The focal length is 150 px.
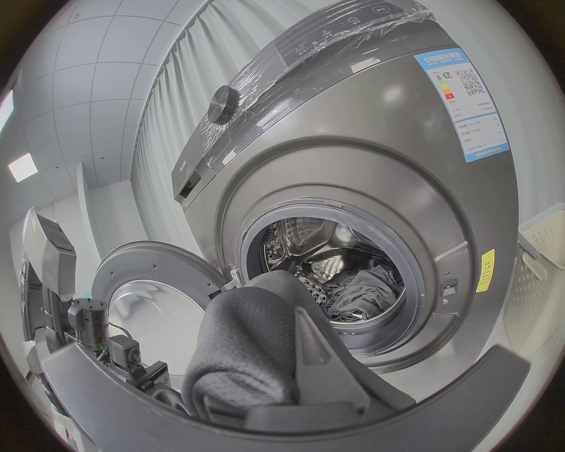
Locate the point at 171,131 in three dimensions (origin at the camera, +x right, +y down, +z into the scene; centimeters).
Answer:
(-107.8, -91.4, 113.2)

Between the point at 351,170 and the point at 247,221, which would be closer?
the point at 351,170

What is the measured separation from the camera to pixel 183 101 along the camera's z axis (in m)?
0.94

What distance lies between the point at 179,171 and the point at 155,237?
2.95 meters

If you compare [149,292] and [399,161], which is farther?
[149,292]

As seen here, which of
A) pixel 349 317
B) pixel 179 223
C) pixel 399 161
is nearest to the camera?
pixel 399 161

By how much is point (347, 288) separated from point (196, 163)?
443mm

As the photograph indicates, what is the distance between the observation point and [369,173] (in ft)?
0.45

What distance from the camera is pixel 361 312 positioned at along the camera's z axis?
0.971 feet

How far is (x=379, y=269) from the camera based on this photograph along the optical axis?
350mm

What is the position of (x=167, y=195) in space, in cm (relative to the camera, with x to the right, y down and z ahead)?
(-134.6, -35.7, 150.5)

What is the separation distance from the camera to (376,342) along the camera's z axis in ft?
0.67

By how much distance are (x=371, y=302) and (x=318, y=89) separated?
1.282ft

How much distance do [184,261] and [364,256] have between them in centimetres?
50.3

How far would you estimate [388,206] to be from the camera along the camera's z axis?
137 millimetres

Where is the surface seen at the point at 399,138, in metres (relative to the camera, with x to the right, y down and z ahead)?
(0.105, -0.079, 0.105)

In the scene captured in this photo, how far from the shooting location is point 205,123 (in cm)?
22.5

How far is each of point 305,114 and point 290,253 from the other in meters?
0.52

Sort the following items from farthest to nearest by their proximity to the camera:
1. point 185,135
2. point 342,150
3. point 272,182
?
1. point 185,135
2. point 272,182
3. point 342,150

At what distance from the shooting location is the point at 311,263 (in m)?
0.57

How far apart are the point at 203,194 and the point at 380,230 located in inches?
12.05

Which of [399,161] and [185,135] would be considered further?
[185,135]

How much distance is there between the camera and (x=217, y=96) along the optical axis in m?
0.18
